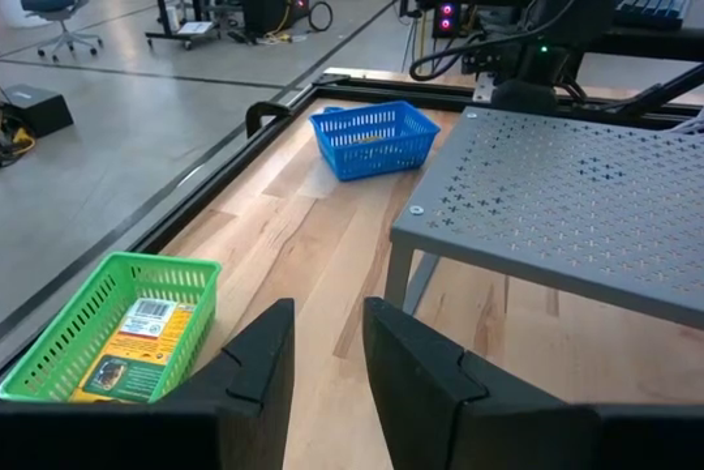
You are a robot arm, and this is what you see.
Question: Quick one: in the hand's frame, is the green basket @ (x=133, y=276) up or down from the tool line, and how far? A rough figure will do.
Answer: down by 11 centimetres

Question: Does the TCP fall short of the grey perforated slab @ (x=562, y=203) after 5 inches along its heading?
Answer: yes

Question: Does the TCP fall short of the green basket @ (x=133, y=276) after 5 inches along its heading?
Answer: yes

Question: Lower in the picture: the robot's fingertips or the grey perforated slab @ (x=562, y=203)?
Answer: the robot's fingertips

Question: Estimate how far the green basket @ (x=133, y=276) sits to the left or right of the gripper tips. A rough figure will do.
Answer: left by 16 centimetres

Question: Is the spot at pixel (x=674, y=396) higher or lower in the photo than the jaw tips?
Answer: lower

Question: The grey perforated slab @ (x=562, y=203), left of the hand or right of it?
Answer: right

